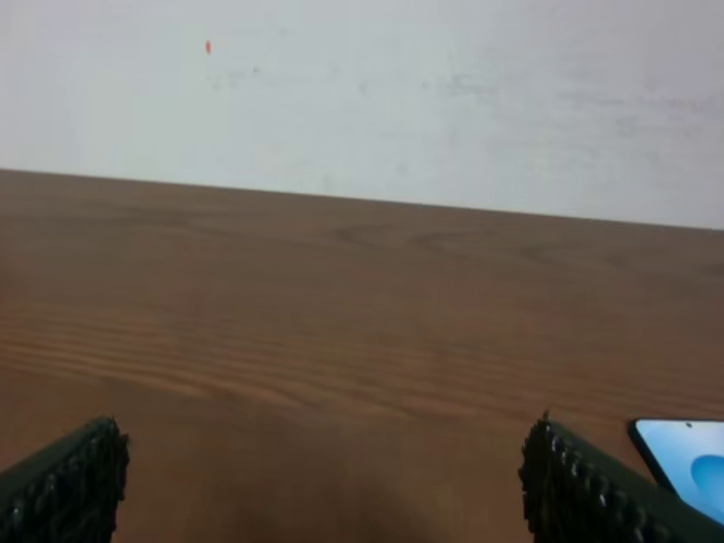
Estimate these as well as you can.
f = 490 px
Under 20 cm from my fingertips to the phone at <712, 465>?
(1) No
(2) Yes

1

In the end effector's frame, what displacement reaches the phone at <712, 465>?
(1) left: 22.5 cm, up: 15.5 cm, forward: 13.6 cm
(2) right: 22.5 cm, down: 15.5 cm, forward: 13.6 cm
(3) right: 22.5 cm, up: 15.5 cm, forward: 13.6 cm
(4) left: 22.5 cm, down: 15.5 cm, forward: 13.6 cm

2

